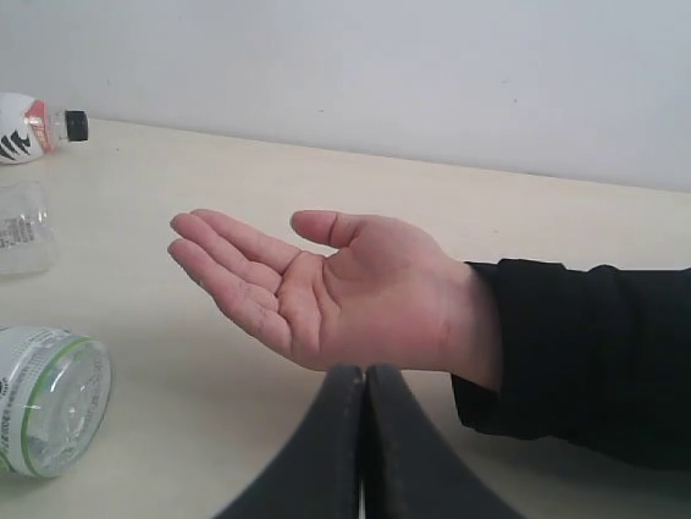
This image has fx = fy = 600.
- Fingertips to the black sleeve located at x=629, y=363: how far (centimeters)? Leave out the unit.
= 17.5
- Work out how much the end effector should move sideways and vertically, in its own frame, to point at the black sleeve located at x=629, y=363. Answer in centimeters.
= right: 11.2; down: 6.4
